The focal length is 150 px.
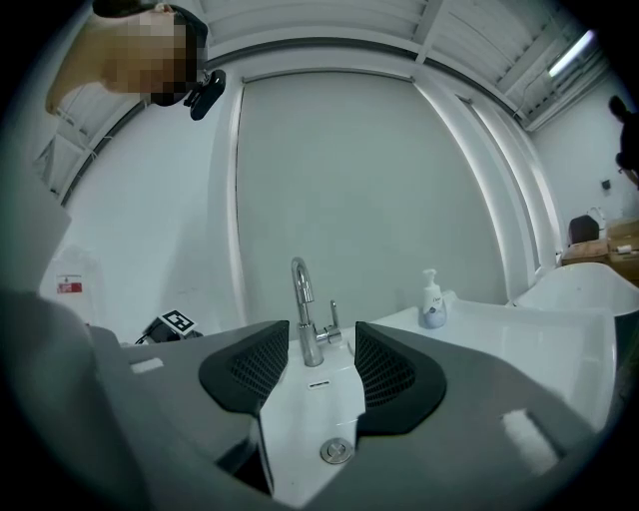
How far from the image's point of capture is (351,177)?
2.010 ft

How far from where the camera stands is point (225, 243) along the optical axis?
0.491 meters

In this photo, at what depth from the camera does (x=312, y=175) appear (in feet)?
1.984

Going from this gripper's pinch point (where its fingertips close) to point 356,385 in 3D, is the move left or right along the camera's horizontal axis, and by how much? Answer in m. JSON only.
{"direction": "right", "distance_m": 0.080}

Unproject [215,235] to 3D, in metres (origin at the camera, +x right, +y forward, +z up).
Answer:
(-0.348, 0.434, 0.049)

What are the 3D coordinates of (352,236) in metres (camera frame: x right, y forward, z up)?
(0.122, 0.573, 0.054)

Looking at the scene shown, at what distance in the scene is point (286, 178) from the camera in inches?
23.55

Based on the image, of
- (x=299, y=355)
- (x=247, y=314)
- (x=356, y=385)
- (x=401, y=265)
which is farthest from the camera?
(x=401, y=265)

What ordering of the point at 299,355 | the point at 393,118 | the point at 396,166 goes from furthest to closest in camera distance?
the point at 393,118 > the point at 396,166 > the point at 299,355

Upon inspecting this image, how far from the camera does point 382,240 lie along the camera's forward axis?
22.69 inches

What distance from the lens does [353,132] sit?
65.7cm

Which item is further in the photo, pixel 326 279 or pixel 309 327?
pixel 326 279

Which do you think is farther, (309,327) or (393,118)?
(393,118)

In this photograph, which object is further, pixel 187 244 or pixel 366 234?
pixel 366 234

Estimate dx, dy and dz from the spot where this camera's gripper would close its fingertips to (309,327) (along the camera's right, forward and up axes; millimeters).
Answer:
(-21, 210, -123)

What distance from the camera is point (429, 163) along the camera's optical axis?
2.165 ft

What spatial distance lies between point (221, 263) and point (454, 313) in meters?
0.741

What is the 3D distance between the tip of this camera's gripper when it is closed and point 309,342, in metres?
0.260

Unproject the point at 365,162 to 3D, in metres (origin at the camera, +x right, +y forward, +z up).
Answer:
(0.208, 0.630, 0.410)

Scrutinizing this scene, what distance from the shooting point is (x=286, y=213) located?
1.885 feet

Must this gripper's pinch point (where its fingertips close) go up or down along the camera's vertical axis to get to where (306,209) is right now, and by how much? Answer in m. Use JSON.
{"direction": "up", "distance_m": 0.215}

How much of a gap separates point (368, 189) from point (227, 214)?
59.6 cm

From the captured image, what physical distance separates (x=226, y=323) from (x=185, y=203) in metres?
0.431

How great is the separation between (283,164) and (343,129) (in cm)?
38.3

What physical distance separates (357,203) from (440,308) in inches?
18.67

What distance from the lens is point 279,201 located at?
58.1cm

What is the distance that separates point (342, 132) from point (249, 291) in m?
0.863
